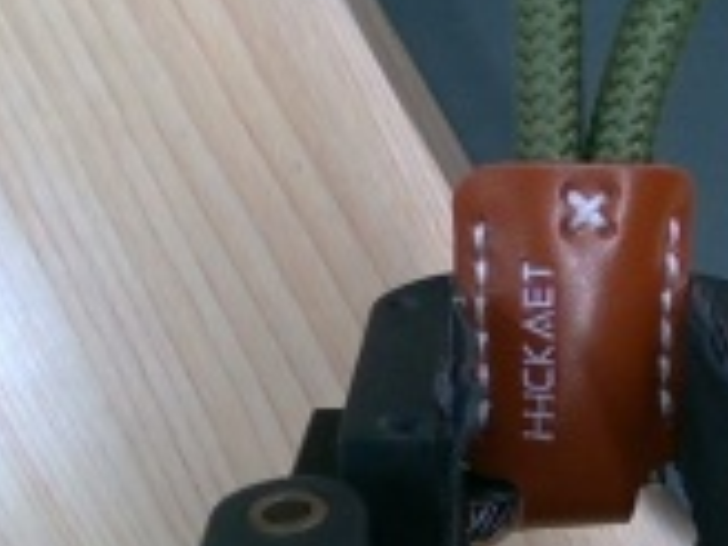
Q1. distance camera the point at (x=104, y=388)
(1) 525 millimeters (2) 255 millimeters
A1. (2) 255 millimeters

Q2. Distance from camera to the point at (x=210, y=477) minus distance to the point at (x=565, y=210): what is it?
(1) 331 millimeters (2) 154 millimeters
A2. (2) 154 millimeters

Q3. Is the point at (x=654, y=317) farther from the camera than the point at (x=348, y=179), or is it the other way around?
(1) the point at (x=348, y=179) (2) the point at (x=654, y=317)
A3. (1) the point at (x=348, y=179)

